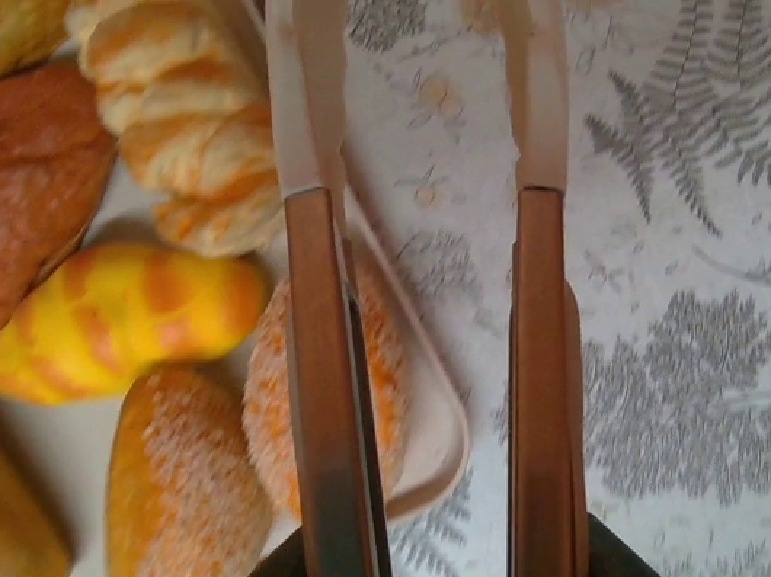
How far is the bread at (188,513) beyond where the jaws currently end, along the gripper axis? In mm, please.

84

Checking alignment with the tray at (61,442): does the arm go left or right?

left

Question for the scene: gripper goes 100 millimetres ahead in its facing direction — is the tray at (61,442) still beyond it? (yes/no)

yes

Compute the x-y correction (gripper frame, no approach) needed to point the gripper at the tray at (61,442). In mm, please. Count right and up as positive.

(-183, -88)

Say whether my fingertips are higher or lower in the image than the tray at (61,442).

lower

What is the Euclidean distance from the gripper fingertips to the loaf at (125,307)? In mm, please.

183

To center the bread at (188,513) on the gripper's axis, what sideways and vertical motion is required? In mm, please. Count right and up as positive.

(-92, -72)

